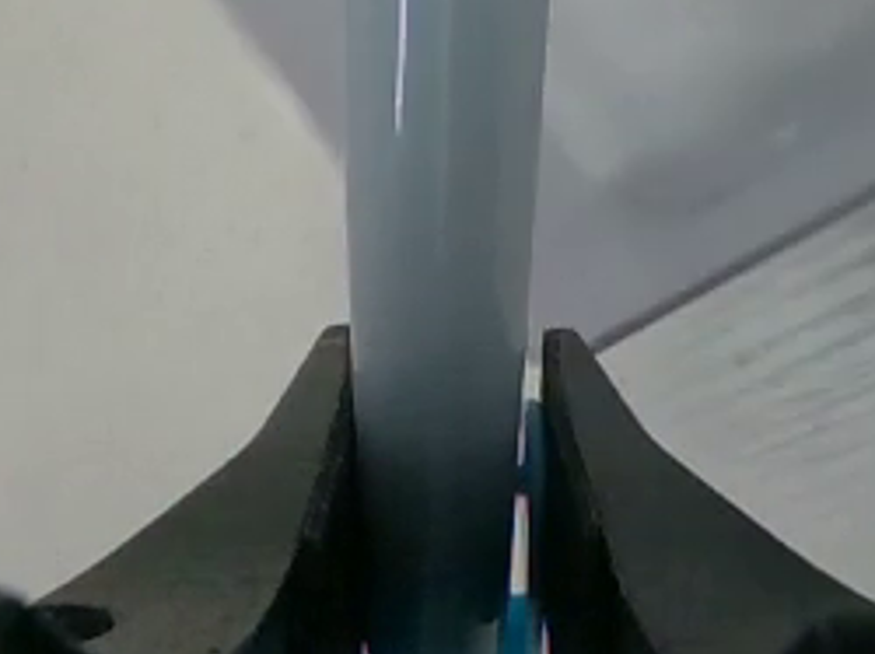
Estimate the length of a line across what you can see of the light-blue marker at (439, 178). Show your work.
Actual size ≈ 1.3 cm
Endpoints: (348, 178), (533, 178)
Apparent size = 533 − 348 = 185 px
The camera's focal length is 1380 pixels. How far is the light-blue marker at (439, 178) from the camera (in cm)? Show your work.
Distance = focal length × actual size ÷ apparent size = 1380 × 1.3 ÷ 185 = 9.7 cm
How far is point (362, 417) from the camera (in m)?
0.111
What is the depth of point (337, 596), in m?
0.079
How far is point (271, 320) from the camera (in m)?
0.241
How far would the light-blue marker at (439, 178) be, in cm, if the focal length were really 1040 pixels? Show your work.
Distance = focal length × actual size ÷ apparent size = 1040 × 1.3 ÷ 185 = 7.3 cm
